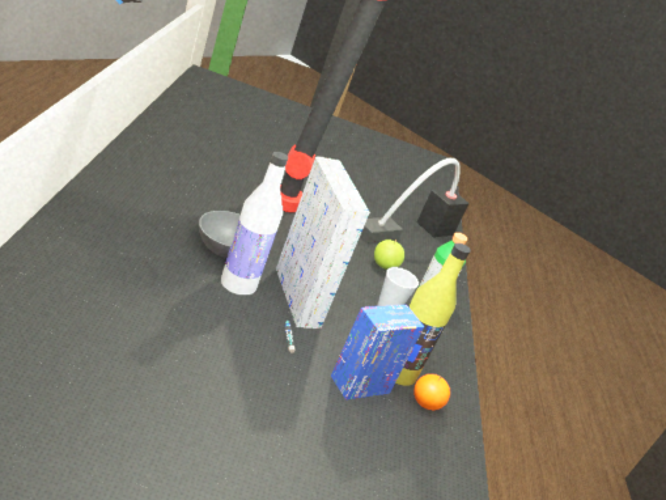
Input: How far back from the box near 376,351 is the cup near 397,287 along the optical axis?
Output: Subtracting the depth of the box near 376,351 from that of the cup near 397,287 gives 0.27 meters.
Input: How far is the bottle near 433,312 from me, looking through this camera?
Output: In camera coordinates, the bottle near 433,312 has a depth of 1.28 meters.
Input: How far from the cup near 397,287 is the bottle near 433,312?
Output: Going straight from the bottle near 433,312 to the cup near 397,287 covers 0.23 meters.
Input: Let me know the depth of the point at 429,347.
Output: The point at 429,347 lies at roughly 1.33 meters from the camera.
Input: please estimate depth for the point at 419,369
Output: The range from the camera to the point at 419,369 is 1.36 meters.
